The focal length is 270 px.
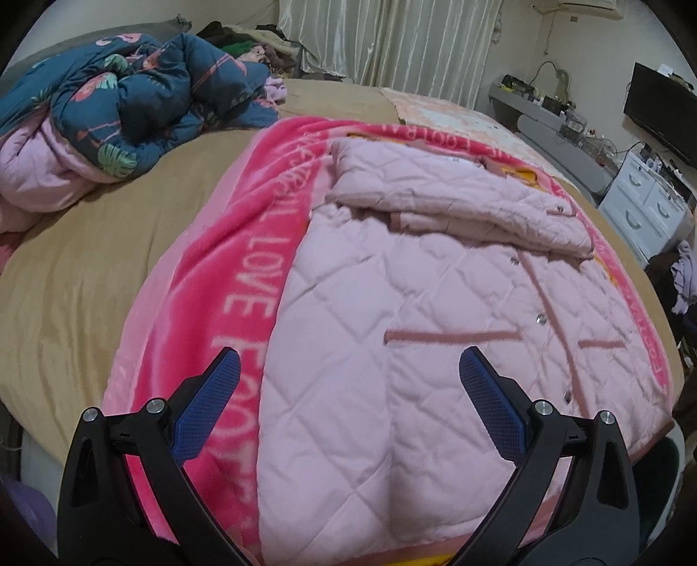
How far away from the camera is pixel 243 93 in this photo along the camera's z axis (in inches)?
22.52

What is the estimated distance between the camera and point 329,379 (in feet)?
0.570

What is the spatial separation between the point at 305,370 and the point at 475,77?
3058 mm

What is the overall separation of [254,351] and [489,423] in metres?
0.191

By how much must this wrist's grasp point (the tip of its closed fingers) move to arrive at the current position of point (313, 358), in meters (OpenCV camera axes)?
(-0.024, 0.023, 0.053)

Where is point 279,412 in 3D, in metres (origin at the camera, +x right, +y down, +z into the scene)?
(-0.044, 0.087, 0.154)

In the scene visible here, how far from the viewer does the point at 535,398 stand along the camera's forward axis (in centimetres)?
17.3

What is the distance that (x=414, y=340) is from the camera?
209 millimetres

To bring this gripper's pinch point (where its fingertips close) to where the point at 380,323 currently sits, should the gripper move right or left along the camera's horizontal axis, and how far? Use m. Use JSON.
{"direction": "right", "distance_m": 0.027}

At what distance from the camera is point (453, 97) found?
2.179 metres

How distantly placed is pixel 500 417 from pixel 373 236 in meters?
0.259

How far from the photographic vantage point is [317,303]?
0.222 meters

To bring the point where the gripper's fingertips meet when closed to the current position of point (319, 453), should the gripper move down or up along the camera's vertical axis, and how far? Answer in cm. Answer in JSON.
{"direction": "down", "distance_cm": 7.3}

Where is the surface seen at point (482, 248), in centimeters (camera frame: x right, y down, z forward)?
(17.9, -3.8, 32.3)

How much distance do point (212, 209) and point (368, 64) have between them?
247.0 cm

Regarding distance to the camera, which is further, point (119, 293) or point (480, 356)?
point (119, 293)

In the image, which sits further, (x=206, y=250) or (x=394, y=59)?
(x=394, y=59)

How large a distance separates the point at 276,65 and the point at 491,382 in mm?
2401

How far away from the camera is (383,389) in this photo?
175 millimetres

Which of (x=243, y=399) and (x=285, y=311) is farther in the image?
(x=285, y=311)

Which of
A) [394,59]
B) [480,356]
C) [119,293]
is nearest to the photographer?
[480,356]

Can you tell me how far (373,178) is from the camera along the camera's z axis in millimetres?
339

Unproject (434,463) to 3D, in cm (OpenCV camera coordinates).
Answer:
(5.8, 12.4, 14.1)

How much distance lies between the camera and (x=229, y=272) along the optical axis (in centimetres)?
27.0

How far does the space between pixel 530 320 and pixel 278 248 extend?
301 mm

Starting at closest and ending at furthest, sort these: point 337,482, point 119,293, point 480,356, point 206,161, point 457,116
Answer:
1. point 480,356
2. point 337,482
3. point 119,293
4. point 206,161
5. point 457,116

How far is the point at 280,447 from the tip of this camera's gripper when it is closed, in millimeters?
81
